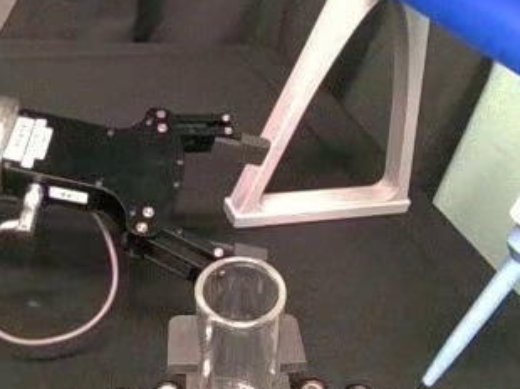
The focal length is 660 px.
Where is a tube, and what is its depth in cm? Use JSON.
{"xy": [239, 290], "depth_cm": 14.1}
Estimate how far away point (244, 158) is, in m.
0.412
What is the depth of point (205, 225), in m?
0.529
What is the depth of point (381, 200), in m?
0.571
